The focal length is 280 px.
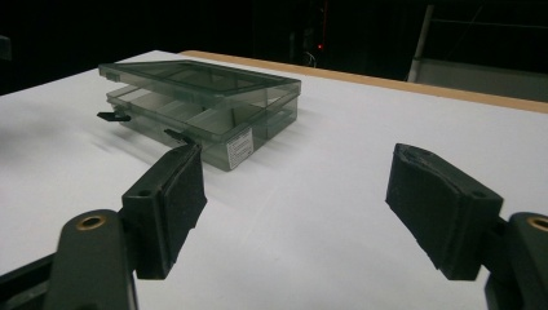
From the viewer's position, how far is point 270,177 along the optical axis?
0.255m

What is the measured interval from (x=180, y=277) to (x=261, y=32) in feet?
5.029

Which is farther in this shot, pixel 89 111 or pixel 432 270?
pixel 89 111

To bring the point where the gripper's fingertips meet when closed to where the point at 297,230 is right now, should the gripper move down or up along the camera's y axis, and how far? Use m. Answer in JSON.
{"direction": "down", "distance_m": 0.048}

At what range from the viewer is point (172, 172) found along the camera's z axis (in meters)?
0.079

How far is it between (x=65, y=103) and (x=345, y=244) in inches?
17.96

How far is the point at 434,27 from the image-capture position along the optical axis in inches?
57.28

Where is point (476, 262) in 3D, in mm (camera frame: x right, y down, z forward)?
(52, 27, 71)

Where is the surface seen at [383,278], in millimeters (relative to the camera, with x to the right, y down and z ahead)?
(67, 75, 170)

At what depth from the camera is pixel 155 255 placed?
0.231 feet

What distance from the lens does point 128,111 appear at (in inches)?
12.31

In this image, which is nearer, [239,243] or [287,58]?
[239,243]

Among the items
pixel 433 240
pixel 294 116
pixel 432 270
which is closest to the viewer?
pixel 433 240

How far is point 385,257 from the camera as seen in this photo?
7.17 inches

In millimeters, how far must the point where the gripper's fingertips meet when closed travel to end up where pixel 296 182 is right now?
137

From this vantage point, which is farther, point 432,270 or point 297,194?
point 297,194

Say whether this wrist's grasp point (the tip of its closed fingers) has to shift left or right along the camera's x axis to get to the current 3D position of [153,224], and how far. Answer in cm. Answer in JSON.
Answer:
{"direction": "left", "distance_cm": 3.8}

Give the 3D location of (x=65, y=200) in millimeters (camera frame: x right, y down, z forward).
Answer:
(-180, 40, 242)

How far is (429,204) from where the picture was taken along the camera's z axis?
79 mm

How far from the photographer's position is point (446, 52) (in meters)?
1.481

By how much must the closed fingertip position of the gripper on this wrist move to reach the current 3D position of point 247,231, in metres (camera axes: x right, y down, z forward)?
(-0.028, 0.050, 0.092)

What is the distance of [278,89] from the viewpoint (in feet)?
0.950

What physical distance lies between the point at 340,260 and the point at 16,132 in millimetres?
419

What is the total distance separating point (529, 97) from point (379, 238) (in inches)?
65.73

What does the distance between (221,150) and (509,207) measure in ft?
0.770

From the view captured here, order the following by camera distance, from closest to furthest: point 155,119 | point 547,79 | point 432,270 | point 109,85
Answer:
point 432,270 → point 155,119 → point 109,85 → point 547,79

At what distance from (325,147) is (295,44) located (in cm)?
178.5
